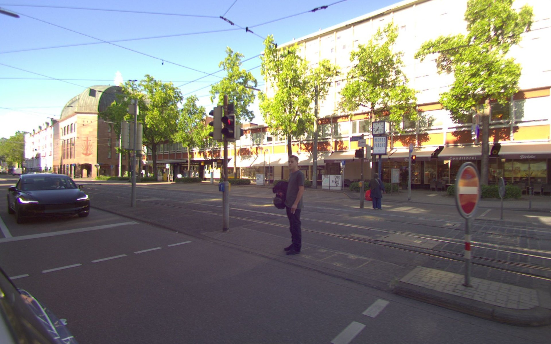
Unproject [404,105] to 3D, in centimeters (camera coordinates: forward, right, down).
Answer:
(2305, 1072, -510)

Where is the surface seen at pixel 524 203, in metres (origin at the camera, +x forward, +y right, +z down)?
(16.25, 14.37, 1.81)

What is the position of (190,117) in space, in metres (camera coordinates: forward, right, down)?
(45.63, -12.79, -8.28)

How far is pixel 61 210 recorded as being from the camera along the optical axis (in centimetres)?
858

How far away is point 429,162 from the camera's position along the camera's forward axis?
27.6 m

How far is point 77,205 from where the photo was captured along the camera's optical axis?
8847mm

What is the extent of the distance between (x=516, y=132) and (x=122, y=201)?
27260mm

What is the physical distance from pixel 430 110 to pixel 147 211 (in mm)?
25339

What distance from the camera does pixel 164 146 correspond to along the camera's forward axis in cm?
5765

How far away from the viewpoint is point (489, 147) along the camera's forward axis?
19.6 metres

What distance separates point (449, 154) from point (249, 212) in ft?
64.3

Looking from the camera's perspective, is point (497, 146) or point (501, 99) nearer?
point (501, 99)

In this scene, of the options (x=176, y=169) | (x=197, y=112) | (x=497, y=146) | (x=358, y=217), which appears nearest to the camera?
(x=358, y=217)

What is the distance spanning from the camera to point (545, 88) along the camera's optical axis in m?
20.6

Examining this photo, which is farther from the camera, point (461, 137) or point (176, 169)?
point (176, 169)

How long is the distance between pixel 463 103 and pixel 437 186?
24.8 feet

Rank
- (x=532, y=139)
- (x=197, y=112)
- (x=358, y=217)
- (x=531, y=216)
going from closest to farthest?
(x=358, y=217), (x=531, y=216), (x=532, y=139), (x=197, y=112)

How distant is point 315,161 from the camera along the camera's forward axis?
95.7 feet

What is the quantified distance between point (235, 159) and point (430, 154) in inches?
902

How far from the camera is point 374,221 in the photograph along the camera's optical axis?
28.7ft

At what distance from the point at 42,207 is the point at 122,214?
2.12 m

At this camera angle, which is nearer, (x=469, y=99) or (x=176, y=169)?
(x=469, y=99)

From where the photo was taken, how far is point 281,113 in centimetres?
2781
